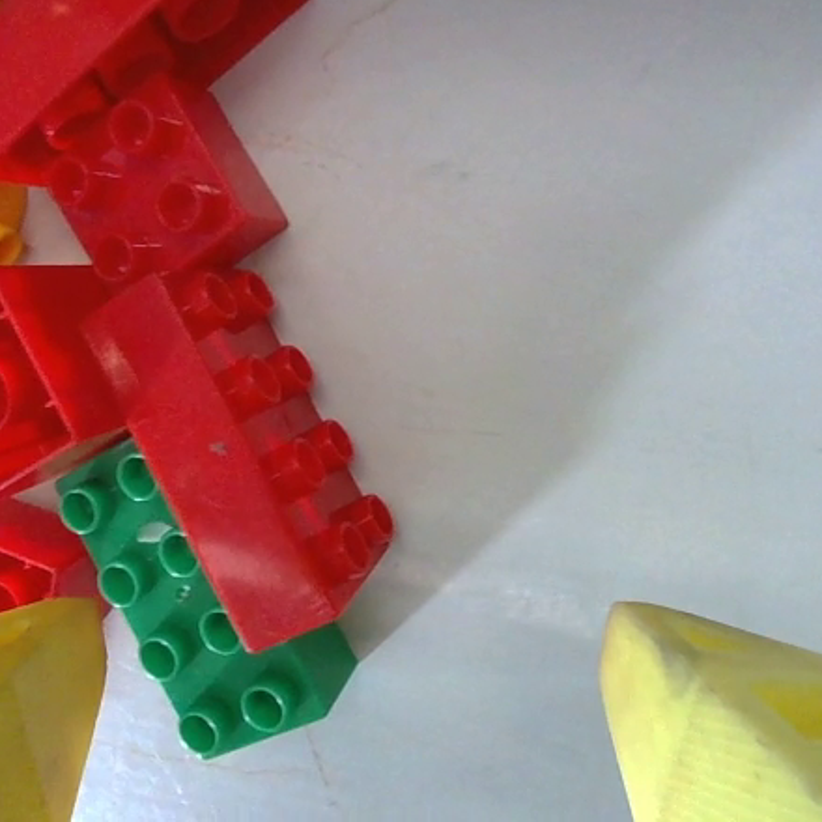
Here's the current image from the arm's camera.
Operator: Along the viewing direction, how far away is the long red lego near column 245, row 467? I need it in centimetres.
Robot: About 11.8 centimetres from the camera.
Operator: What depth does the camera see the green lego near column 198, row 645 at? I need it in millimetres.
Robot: I'd estimate 142 millimetres.
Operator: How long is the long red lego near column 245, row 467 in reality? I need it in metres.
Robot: It's 0.062 metres long.
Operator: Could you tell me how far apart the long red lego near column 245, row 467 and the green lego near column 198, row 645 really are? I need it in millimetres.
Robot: roughly 46 millimetres
